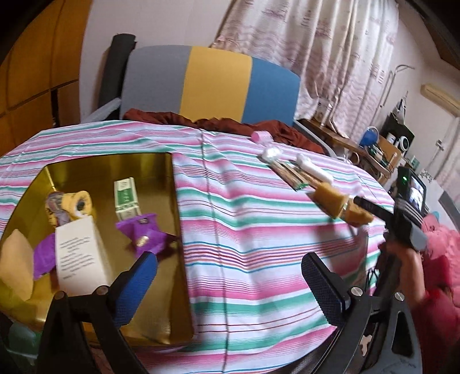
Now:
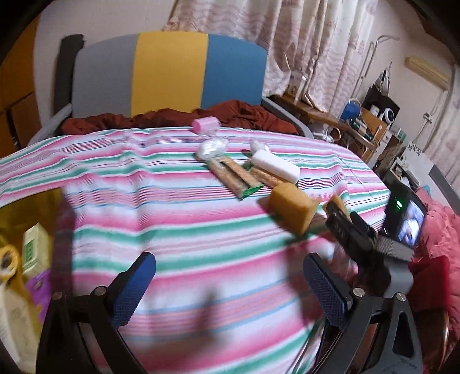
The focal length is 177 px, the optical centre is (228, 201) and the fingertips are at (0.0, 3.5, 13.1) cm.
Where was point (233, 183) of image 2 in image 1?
[291, 179]
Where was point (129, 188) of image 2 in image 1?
[215, 170]
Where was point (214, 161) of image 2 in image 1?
[275, 162]
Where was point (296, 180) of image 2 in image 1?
[331, 183]
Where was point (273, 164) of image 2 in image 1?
[315, 170]
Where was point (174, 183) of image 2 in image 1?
[250, 172]
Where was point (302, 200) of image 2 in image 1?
[338, 191]
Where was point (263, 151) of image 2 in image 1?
[307, 161]
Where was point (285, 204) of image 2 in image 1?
[327, 194]
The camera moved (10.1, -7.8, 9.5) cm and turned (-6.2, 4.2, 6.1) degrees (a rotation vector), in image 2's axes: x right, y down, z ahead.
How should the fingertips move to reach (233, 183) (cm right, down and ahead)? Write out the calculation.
Same point in image 1: (291, 179)
Lens distortion: too large to triangulate
Depth ≈ 29.3 cm
Right of the camera = (x - centre x) · depth / focal length = (233 - 228) · 29.3 / 177 = 0.8 cm
Down from the camera = (y - centre y) · depth / focal length = (183 - 201) · 29.3 / 177 = -3.0 cm
Offset = (right, down, depth) - fingertips = (0.8, -3.0, 29.3) - (0.0, 3.5, 13.1) = (0.8, -6.5, 16.2) cm
Would the fingertips close on that exact spot? no
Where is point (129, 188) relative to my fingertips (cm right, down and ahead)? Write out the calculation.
Same point in image 1: (215, 170)
Lens distortion: too large to triangulate
Depth ≈ 25.5 cm
Right of the camera ≈ -16.1 cm
Down from the camera ≈ -2.0 cm
Offset = (right, down, depth) - fingertips = (-16.1, -2.0, 25.5) - (0.0, 3.5, 13.1) = (-16.1, -5.5, 12.4) cm
Would the fingertips close on that exact spot? no
